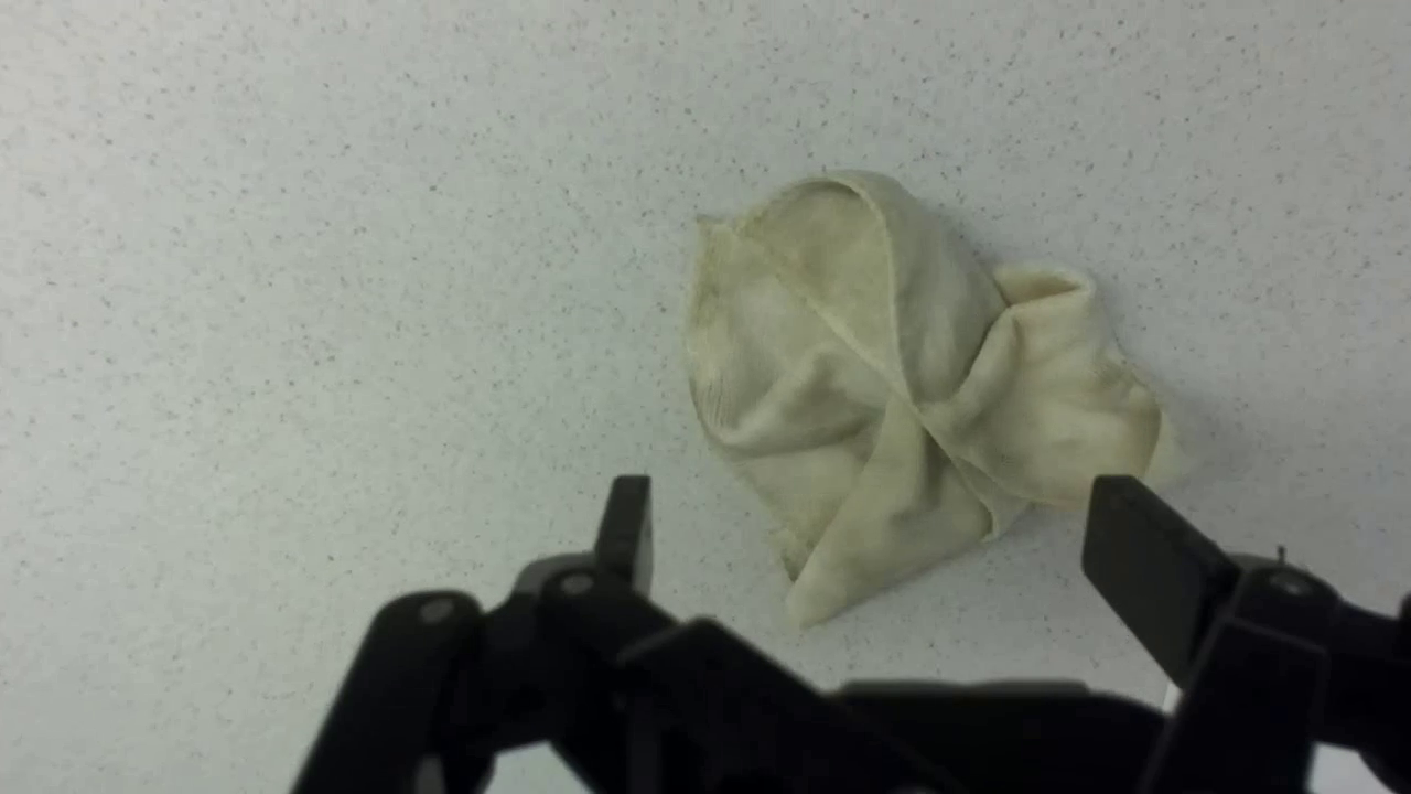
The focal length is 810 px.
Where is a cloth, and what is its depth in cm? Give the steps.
Position in the image: (918, 393)
Edge pixels: (711, 441), (1092, 285)
Span in pixels = √((1092 − 711)² + (441 − 285)²) = 412 px
Physical span ≈ 15.2 cm
Distance from the camera = focal length × physical span ÷ span in pixels = 810 × 15.2 ÷ 412 = 29.9 cm
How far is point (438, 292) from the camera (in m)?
0.323
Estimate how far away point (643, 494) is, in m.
0.144
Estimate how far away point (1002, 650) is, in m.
0.372
